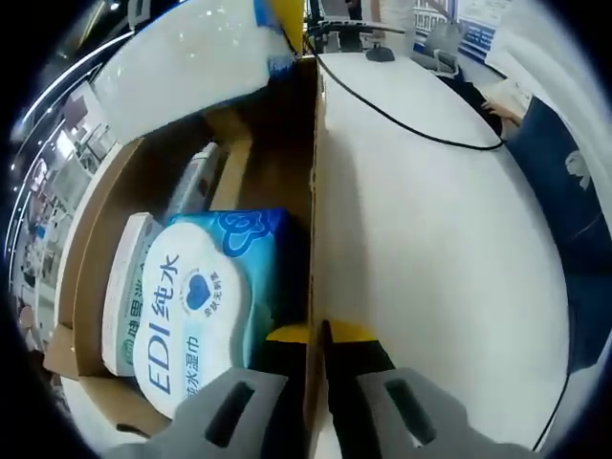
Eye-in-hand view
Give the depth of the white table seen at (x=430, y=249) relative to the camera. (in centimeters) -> about 13.9 cm
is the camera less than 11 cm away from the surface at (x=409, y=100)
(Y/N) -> N
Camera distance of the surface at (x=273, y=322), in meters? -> about 0.088 m
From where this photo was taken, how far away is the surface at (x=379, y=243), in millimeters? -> about 147 mm
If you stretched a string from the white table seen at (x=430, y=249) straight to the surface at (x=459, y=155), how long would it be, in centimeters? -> about 13.9 cm
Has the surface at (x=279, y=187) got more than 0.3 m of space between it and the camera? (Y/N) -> N
